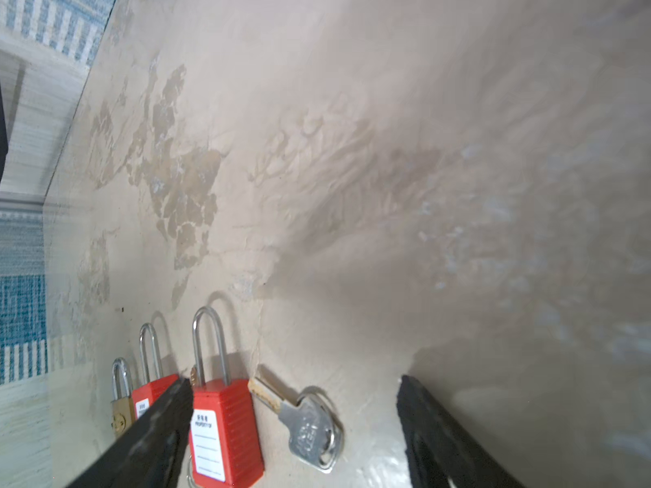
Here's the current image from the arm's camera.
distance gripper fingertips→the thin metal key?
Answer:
4.2 cm
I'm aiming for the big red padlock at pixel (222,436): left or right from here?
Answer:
left
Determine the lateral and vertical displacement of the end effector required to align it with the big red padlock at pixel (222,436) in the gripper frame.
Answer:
3.5 cm left / 5.5 cm down
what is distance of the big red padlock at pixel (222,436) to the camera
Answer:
13.6 cm
